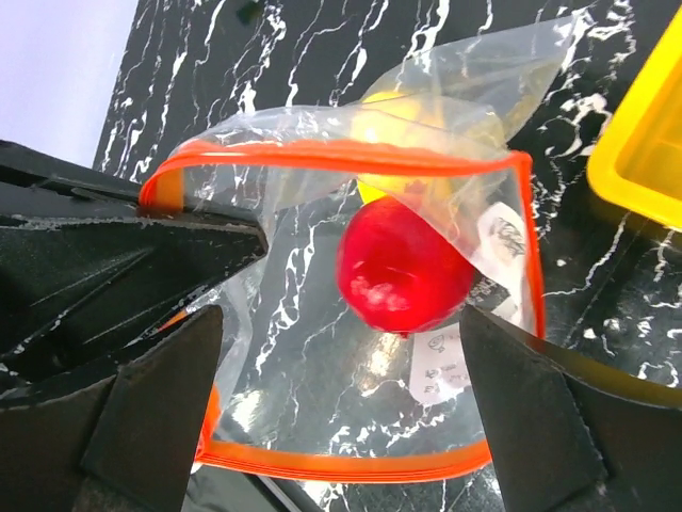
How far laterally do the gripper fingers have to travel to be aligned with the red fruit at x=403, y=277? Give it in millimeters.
Right: 30 mm
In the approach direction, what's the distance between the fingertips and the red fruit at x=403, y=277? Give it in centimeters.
About 4.3 cm
